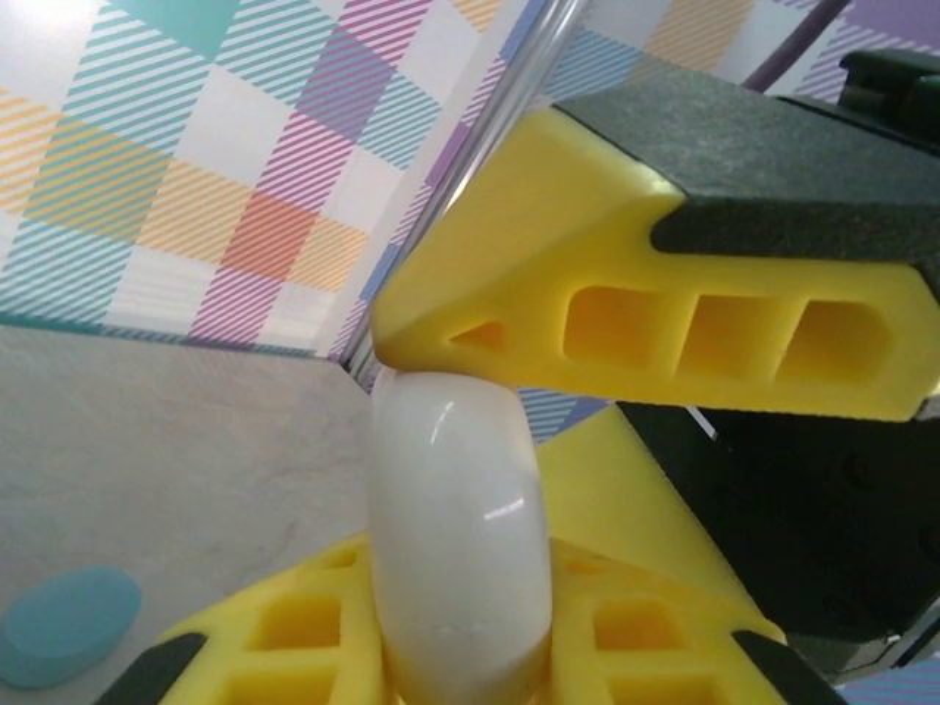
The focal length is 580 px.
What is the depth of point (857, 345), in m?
0.06
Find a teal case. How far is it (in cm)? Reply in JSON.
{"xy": [66, 624], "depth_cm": 25.4}
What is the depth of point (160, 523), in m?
0.36
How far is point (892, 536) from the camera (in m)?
0.09
